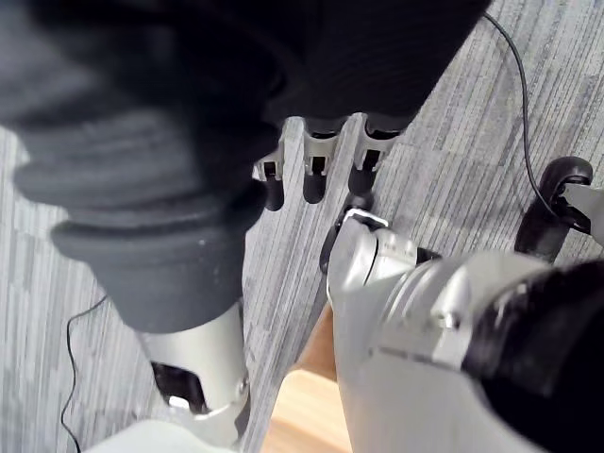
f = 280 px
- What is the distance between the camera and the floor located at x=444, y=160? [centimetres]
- 51 centimetres
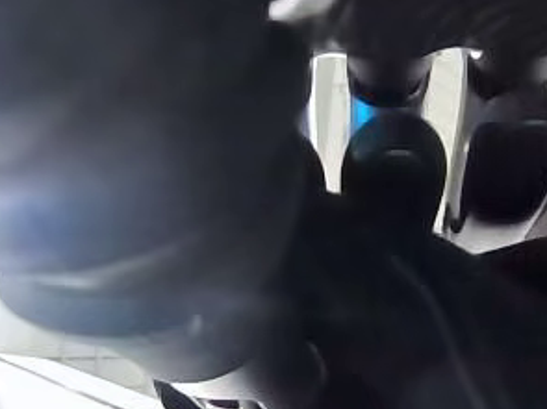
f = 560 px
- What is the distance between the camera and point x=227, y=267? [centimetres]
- 6 centimetres
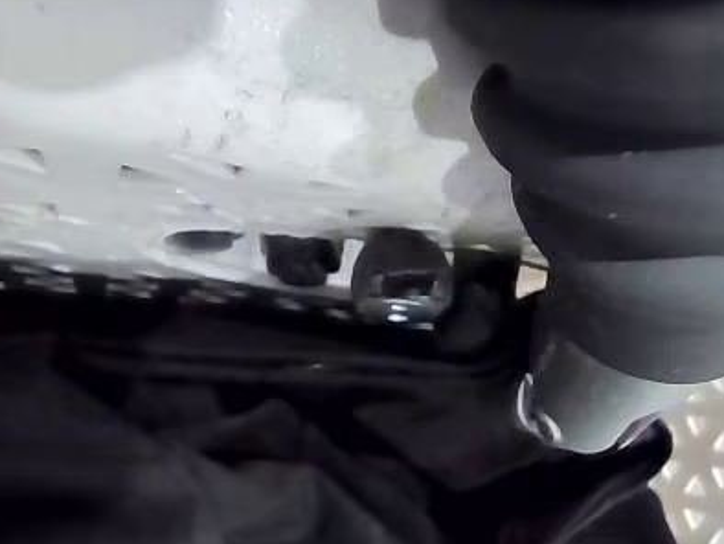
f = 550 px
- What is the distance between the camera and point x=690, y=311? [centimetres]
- 6 centimetres
